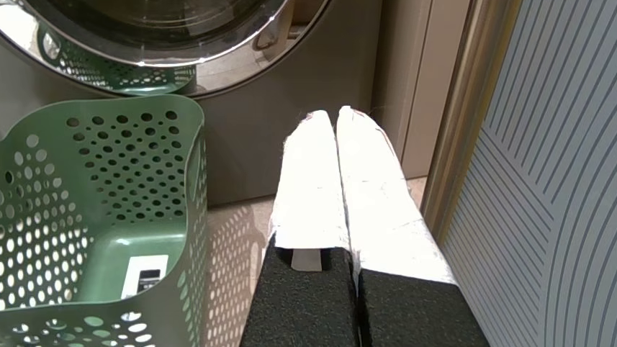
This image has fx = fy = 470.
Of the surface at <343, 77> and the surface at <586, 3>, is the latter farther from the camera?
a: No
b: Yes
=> a: No
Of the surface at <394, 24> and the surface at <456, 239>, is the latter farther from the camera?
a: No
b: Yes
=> a: No
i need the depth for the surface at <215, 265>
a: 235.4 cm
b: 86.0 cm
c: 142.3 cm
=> b: 86.0 cm
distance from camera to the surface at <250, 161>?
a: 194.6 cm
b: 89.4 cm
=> b: 89.4 cm
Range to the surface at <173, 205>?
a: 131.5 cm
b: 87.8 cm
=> b: 87.8 cm
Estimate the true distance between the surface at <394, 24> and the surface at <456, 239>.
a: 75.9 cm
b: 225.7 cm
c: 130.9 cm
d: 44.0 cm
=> d: 44.0 cm
